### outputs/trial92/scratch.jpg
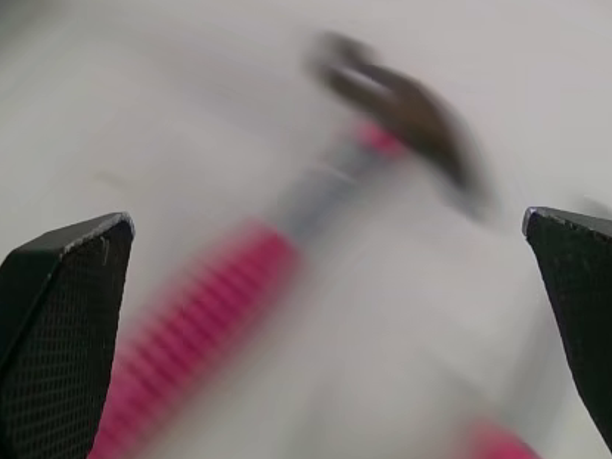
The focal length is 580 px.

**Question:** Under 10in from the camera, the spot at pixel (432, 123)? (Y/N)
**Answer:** Y

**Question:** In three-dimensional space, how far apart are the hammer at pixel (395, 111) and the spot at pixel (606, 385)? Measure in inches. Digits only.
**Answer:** 5.6

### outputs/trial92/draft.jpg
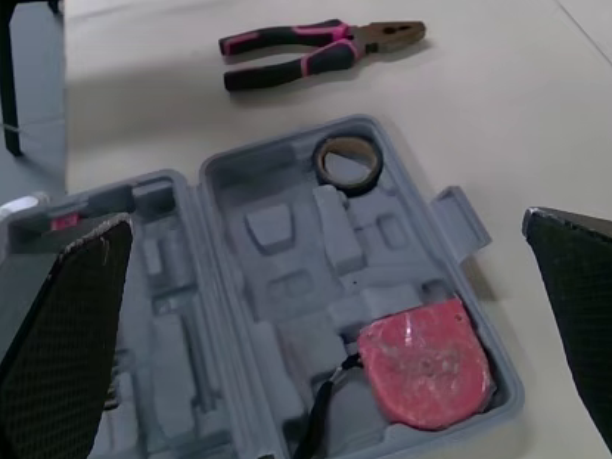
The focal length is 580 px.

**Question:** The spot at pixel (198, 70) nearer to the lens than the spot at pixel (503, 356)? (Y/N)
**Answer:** N

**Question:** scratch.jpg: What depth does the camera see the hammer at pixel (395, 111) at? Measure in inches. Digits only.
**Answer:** 8.2

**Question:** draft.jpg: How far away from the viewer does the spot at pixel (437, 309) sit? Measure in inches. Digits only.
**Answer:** 12.0

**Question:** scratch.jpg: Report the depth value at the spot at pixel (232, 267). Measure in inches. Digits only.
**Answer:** 6.6

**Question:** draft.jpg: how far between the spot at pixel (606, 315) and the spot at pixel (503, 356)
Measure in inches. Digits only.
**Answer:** 8.7

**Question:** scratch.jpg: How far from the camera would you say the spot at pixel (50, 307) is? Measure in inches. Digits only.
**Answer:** 2.7

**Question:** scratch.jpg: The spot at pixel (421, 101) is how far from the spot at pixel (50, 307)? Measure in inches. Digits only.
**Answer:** 6.7

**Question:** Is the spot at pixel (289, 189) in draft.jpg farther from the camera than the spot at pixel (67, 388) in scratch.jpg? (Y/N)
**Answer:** Y

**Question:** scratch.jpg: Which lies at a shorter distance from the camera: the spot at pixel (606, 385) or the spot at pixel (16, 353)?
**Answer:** spot at pixel (16, 353)

